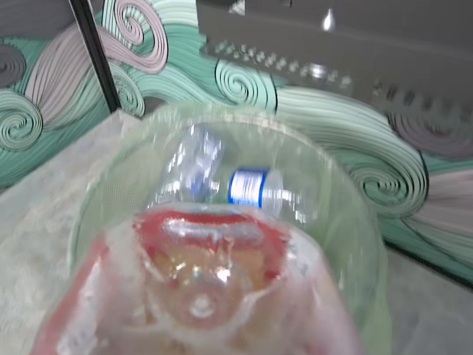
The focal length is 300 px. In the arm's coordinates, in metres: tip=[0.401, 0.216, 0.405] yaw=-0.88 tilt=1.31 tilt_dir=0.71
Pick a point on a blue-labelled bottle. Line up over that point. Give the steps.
Blue-labelled bottle: at (251, 187)
Spot straight below the gripper: below the image
Offset right in the image: about 0.051 m
Offset up in the image: about 0.185 m
Image right, in the arm's axes = (cos(yaw), sin(yaw)) = (cos(-0.88), sin(-0.88)) = (0.637, -0.771)
Image up, in the arm's axes = (-sin(yaw), cos(yaw)) = (0.771, 0.637)
Move = offset right * image right + offset up * image up = 0.051 * (0.637, -0.771) + 0.185 * (0.771, 0.637) = (0.175, 0.079) m
New position = tip + move = (0.401, 0.216) + (0.175, 0.079) = (0.576, 0.295) m
Distance to move = sqrt(0.175^2 + 0.079^2) = 0.192 m
Lined up before moving (within 0.02 m)? 0.192 >= 0.02, so no
